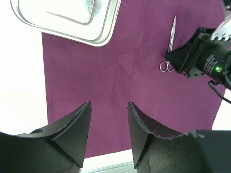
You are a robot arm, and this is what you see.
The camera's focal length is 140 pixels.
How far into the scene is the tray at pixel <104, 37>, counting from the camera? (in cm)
27.7 centimeters or so.

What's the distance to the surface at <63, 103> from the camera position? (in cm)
30.8 centimeters, roughly.

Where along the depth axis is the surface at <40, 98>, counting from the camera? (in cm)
Looks like 28.6 centimeters.

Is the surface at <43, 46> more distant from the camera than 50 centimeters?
no

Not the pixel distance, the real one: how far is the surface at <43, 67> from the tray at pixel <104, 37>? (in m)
Just about 0.130 meters.

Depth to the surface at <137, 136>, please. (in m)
I'd estimate 0.089 meters.

